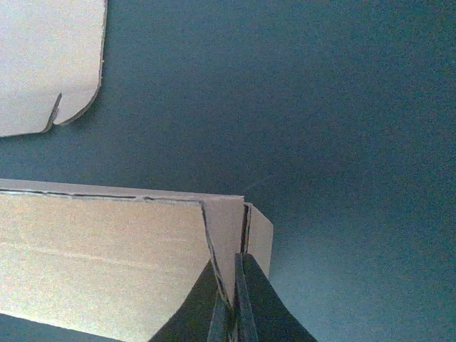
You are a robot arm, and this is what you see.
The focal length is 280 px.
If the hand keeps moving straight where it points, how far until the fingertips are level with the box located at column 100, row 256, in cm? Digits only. 7.0
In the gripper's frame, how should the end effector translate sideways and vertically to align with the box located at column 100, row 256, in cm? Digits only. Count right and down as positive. -8.8, 6.1
